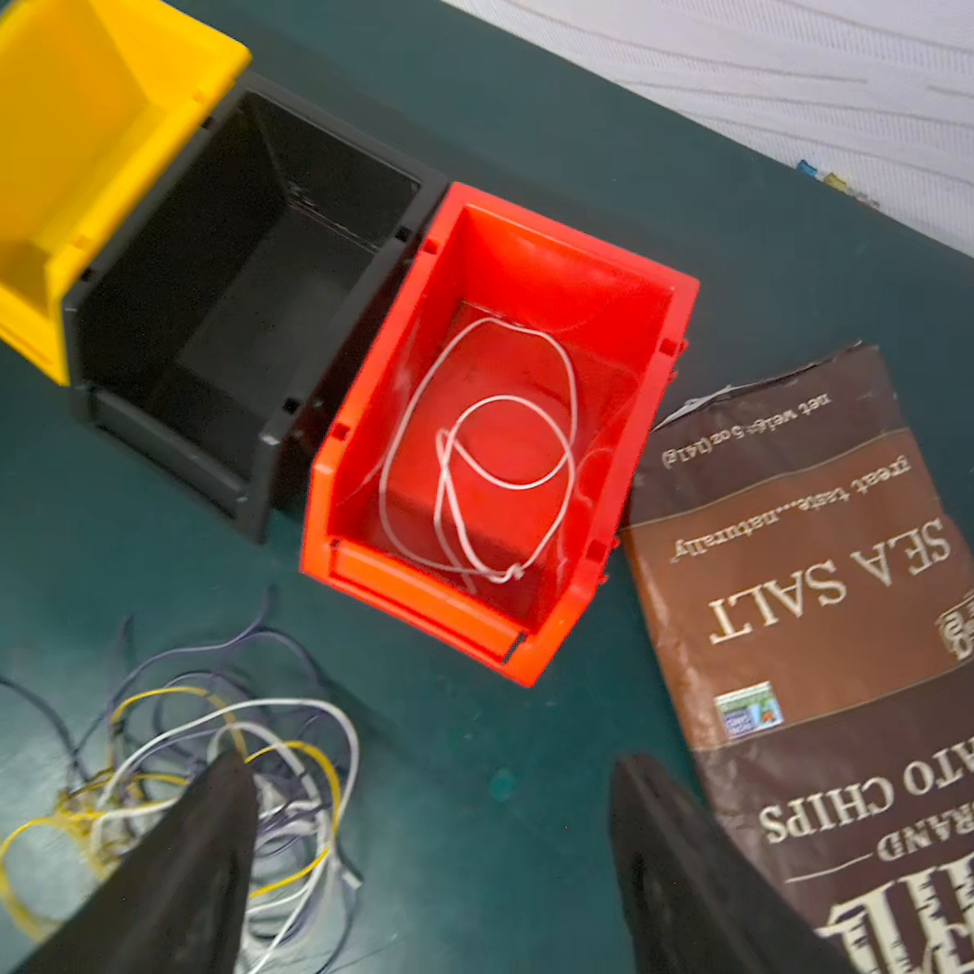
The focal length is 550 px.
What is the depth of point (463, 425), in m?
0.309
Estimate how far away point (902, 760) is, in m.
0.247
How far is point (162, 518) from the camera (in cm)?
30.5
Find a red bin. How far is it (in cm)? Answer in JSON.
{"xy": [510, 275], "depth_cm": 28.5}
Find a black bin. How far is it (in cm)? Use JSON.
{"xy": [223, 312], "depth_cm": 32.6}
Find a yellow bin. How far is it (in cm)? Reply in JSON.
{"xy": [34, 144], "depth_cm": 30.4}
